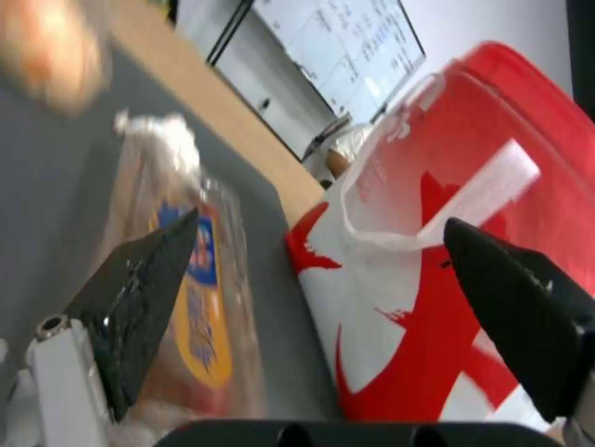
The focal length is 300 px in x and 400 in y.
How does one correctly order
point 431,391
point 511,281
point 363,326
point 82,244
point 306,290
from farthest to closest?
point 306,290
point 363,326
point 431,391
point 82,244
point 511,281

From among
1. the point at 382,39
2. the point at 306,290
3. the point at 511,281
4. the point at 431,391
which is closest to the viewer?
the point at 511,281

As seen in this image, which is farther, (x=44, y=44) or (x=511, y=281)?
(x=44, y=44)

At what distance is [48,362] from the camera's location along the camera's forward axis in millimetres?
60

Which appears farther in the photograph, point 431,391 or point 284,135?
point 284,135

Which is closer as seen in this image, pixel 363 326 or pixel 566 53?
pixel 363 326

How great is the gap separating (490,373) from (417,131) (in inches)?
6.66

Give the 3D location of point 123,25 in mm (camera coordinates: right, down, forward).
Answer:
(-248, -214, 426)

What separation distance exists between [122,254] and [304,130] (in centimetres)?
338.6

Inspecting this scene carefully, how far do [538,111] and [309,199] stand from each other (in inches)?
21.04

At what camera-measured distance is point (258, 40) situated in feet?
9.138

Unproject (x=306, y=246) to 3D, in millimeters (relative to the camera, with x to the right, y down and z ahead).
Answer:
(13, 22, 403)

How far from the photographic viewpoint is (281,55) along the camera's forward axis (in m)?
2.904

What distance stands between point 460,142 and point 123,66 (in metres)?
0.374

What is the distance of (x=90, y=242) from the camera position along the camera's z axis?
20.0cm

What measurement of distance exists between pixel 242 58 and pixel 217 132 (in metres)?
2.597

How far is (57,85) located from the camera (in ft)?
0.744

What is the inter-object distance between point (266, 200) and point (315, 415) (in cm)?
27.3

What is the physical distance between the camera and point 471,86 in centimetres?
25.2

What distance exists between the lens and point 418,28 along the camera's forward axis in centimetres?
281.2

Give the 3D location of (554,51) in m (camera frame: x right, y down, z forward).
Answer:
(2.864, -1.442, 3.306)

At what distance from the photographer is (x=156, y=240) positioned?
0.093 metres

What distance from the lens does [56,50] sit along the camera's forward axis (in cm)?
22.1
